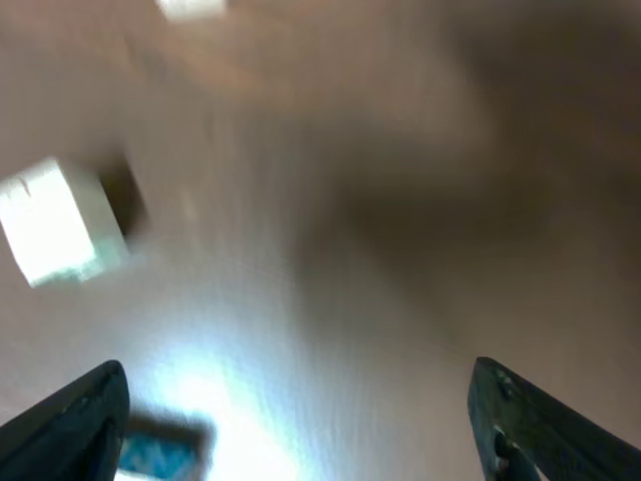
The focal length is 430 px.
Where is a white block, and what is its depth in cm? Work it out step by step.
Position in the image: (55, 221)
Edge pixels: (8, 244), (109, 201)
Span in pixels = sqrt((109 - 8)**2 + (244 - 201)**2) = 110 px
Real span ~ 4.1 cm
Distance = focal length * real span / span in pixels = 430 * 4.1 / 110 = 16.0 cm
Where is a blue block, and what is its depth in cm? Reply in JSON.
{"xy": [162, 454], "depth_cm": 17.5}
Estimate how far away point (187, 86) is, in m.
0.190
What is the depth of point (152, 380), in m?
0.181
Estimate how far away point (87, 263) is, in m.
0.174
